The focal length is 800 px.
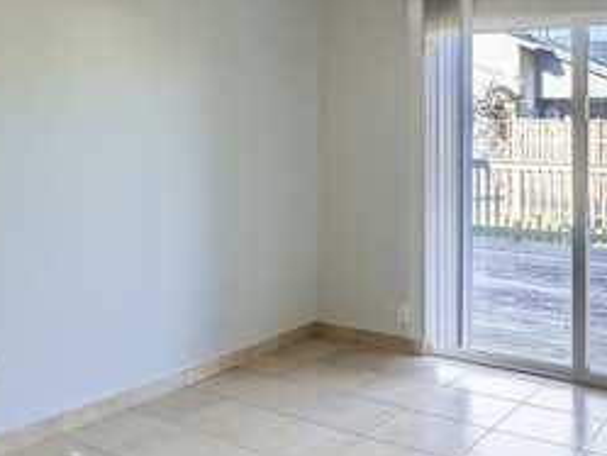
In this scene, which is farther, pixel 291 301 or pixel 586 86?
pixel 291 301

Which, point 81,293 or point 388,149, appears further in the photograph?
point 388,149

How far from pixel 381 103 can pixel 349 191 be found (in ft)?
1.95

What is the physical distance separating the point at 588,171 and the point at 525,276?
0.70 meters

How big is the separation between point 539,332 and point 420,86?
5.09 ft

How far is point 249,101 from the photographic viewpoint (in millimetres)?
4572

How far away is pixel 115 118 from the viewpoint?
3.77 metres

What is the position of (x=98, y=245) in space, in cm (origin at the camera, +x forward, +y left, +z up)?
(376, 97, -7)

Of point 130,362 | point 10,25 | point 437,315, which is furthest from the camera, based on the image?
point 437,315

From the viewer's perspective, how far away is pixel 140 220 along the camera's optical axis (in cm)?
396

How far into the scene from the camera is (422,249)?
4794 mm

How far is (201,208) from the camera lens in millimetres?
4327

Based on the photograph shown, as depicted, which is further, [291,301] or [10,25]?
[291,301]

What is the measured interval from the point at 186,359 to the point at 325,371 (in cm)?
79

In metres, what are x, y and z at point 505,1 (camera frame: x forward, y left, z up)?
(4.38, -1.13, 1.27)

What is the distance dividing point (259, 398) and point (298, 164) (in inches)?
60.5

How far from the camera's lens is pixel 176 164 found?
4.14 m

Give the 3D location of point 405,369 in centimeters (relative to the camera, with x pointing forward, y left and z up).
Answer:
(463, -57, -78)

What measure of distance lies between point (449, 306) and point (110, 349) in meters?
2.00

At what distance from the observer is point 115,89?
3.75 metres

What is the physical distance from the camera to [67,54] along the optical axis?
349 centimetres

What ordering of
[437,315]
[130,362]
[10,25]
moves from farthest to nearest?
[437,315]
[130,362]
[10,25]

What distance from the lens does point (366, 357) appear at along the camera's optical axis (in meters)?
4.86
